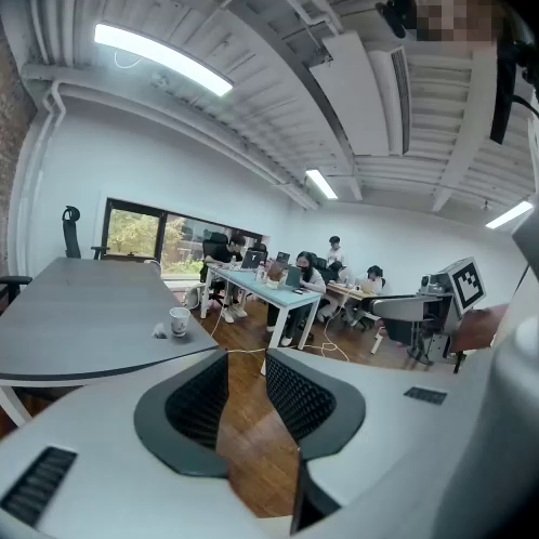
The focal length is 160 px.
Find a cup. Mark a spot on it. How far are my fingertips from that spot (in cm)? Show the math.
Where the fingertips would meet: pixel (259, 340), depth: about 11.0 cm
Cup: pixel (180, 328), depth: about 51.8 cm
Ahead = object depth - fingertip depth = 51.8 - 11.0 = 40.8 cm
Right of the fingertips: about -24.2 cm
Down from the fingertips: about 16.3 cm
Distance = sqrt(ahead^2 + right^2 + down^2) = sqrt(40.8^2 + (-24.2)^2 + 16.3^2) = 50.2 cm
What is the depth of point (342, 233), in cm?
377.3
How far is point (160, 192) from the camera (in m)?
2.144
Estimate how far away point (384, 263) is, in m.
3.103
